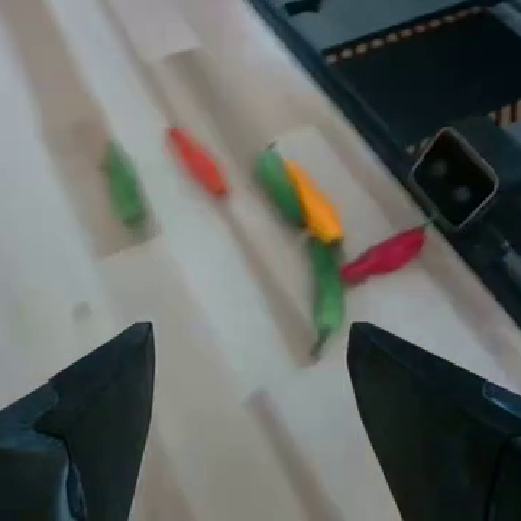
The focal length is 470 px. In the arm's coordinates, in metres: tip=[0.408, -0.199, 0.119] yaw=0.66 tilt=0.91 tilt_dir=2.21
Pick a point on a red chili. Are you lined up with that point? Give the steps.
Red chili: pixel (388, 255)
Going straight down, the gripper lands at: (228, 450)
Gap right in the image ≈ 0.088 m
Gap up in the image ≈ 0.095 m
Image right, in the arm's axes = (cos(yaw), sin(yaw)) = (cos(0.66), sin(0.66)) = (0.790, 0.613)
Image up, in the arm's axes = (-sin(yaw), cos(yaw)) = (-0.613, 0.790)
Move = gap right · image right + gap up · image up = 0.088 · (0.790, 0.613) + 0.095 · (-0.613, 0.790) = (0.011, 0.129) m
Goal = tip + move = (0.408, -0.199) + (0.011, 0.129) = (0.419, -0.070) m
Length of the move = √(0.011² + 0.129²) = 0.129 m
Lined up (within 0.02 m)? 0.129 ≥ 0.02, so no
